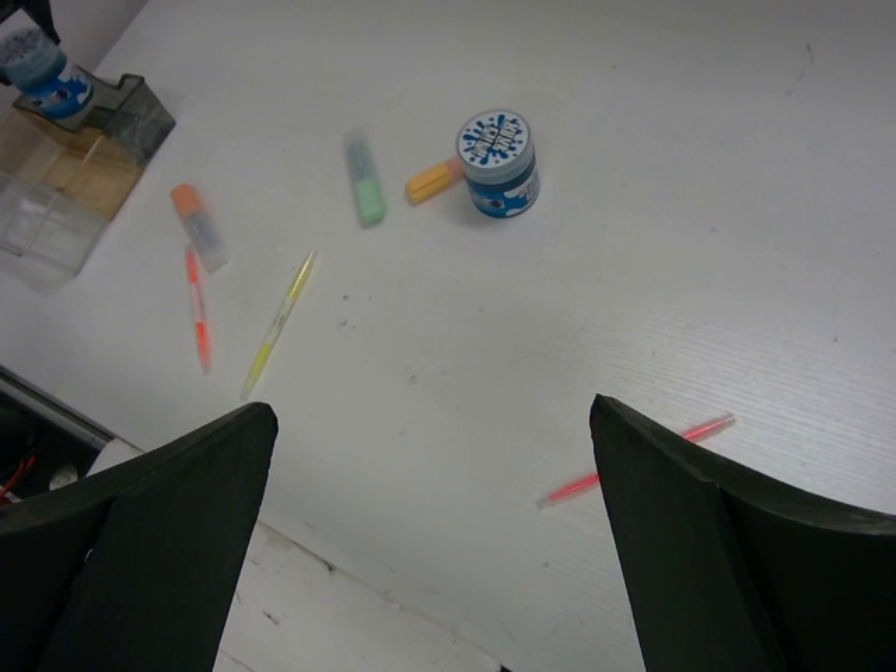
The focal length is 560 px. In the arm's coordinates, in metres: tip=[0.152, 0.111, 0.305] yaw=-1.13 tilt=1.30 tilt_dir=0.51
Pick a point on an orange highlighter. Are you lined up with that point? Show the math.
Orange highlighter: at (443, 175)
Spot straight below the gripper: (537, 520)
Offset right in the image ≈ -0.064 m
Offset up in the image ≈ 0.311 m
Image right, in the arm's axes = (cos(yaw), sin(yaw)) = (cos(-1.13), sin(-1.13)) = (0.427, -0.904)
Image up, in the arm's axes = (-sin(yaw), cos(yaw)) = (0.904, 0.427)
Move = offset right * image right + offset up * image up = -0.064 * (0.427, -0.904) + 0.311 * (0.904, 0.427) = (0.254, 0.191) m
New position = tip + move = (0.152, 0.111) + (0.254, 0.191) = (0.406, 0.302) m
Length of the move = sqrt(0.254^2 + 0.191^2) = 0.318 m
Lined up (within 0.02 m)? 0.318 >= 0.02, so no
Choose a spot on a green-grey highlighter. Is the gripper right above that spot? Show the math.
Green-grey highlighter: at (368, 196)
Spot straight below the gripper: (537, 520)
Offset right in the image ≈ -0.139 m
Offset up in the image ≈ 0.302 m
Image right, in the arm's axes = (cos(yaw), sin(yaw)) = (cos(-1.13), sin(-1.13)) = (0.427, -0.904)
Image up, in the arm's axes = (-sin(yaw), cos(yaw)) = (0.904, 0.427)
Move = offset right * image right + offset up * image up = -0.139 * (0.427, -0.904) + 0.302 * (0.904, 0.427) = (0.214, 0.255) m
New position = tip + move = (0.152, 0.111) + (0.214, 0.255) = (0.366, 0.366) m
Length of the move = sqrt(0.214^2 + 0.255^2) = 0.333 m
Lined up (within 0.02 m)? 0.333 >= 0.02, so no
